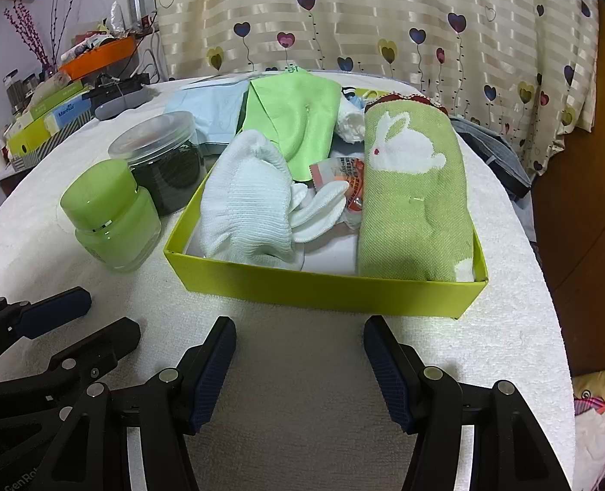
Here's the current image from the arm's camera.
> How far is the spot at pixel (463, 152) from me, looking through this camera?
About 9.8 inches
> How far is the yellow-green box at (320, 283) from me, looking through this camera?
About 4.3 inches
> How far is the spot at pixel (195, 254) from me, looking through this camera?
About 4.6 inches
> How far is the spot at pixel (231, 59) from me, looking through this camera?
About 23.0 inches
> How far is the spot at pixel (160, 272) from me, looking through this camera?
About 5.7 inches
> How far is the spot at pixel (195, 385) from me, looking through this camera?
About 2.7 inches
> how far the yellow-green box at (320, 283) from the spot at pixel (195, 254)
About 2.3 inches
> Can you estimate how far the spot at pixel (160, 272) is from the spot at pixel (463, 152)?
About 12.3 inches
